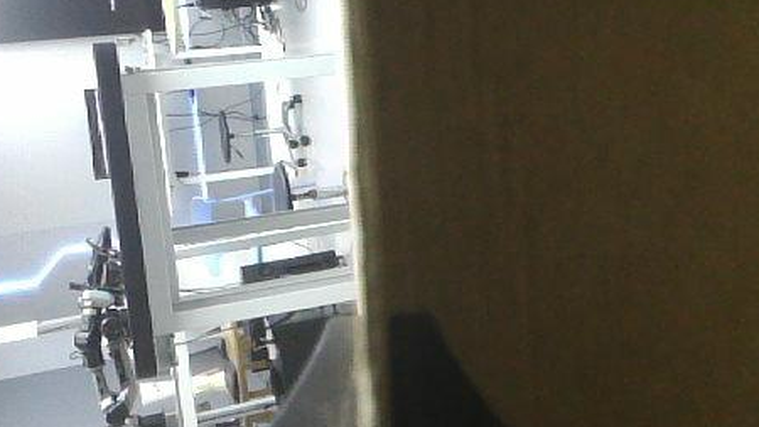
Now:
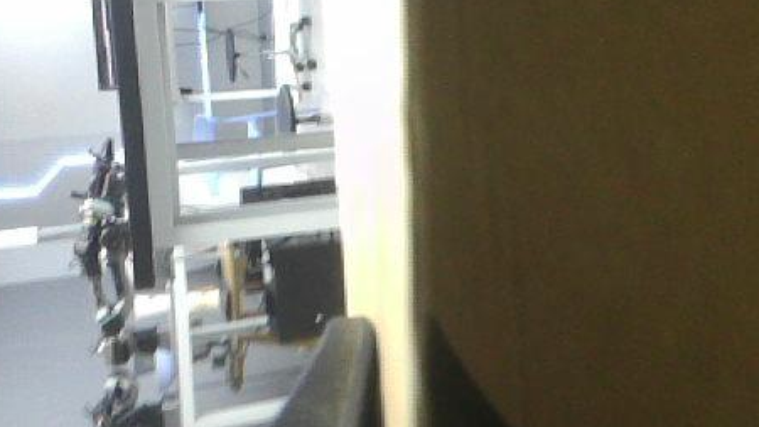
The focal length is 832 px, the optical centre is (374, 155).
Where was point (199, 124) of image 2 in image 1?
[196, 206]
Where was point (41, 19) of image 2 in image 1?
[35, 113]
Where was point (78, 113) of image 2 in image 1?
[74, 204]
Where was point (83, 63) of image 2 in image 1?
[78, 153]
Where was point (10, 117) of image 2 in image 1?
[8, 211]
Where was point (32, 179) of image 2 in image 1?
[32, 272]
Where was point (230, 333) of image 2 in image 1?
[238, 414]
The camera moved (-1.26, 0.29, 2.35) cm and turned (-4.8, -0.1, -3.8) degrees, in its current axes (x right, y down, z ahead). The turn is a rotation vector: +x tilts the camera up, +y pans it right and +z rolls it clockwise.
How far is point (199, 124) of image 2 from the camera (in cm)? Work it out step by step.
In image 1: (196, 206)
Lens distortion: small
With the camera's turn undone = (196, 206) rotated by (4.8, 0.1, 3.8) degrees = (197, 124)
Shift in x = 197 - 199 = -2 px, too small to triangulate
Depth by eye ≈ 491.9 cm
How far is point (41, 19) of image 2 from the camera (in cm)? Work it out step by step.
In image 1: (35, 113)
Lens distortion: small
With the camera's turn undone = (35, 113) rotated by (4.8, 0.1, 3.8) degrees = (40, 20)
Shift in x = 40 - 41 = -1 px, too small to triangulate
Depth by eye ≈ 428.5 cm
